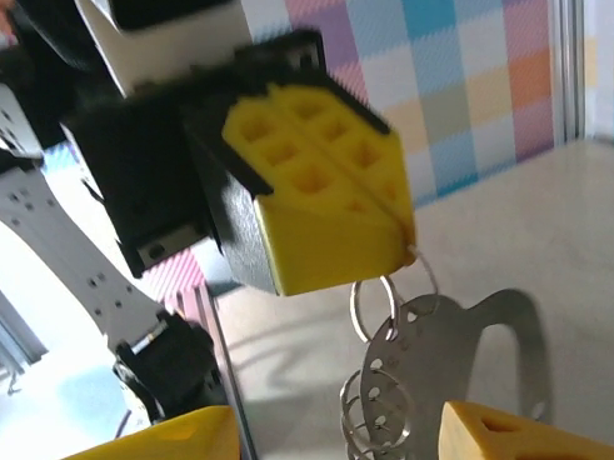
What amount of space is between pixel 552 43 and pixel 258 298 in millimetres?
666

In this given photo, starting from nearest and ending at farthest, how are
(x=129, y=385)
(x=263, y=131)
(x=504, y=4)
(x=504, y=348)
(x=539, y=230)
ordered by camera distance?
1. (x=263, y=131)
2. (x=129, y=385)
3. (x=504, y=348)
4. (x=539, y=230)
5. (x=504, y=4)

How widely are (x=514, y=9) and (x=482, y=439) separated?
34.80 inches

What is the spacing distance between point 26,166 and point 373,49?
0.510m

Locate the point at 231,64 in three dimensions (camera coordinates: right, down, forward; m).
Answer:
(-0.024, -0.053, 0.161)

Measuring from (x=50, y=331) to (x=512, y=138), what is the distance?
2.784 feet

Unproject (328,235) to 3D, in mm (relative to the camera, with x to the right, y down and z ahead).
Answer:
(6, 1, 125)

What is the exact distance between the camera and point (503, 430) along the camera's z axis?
0.249ft

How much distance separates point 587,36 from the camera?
2.680ft

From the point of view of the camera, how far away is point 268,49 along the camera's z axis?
0.578 feet

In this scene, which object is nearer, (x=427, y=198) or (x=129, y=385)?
(x=129, y=385)

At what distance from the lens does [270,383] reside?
1.866 ft

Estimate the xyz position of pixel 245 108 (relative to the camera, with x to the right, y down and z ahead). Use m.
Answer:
(-0.017, -0.035, 0.143)

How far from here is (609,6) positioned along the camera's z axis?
29.74 inches

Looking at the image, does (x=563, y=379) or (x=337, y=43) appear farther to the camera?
(x=337, y=43)

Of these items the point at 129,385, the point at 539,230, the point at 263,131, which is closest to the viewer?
the point at 263,131

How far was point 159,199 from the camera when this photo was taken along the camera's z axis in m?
0.165

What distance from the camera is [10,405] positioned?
26.83 inches

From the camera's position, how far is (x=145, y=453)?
7.3 cm

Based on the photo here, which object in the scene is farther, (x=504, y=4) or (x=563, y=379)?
(x=504, y=4)

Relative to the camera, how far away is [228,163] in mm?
130

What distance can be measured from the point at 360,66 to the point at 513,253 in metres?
0.358
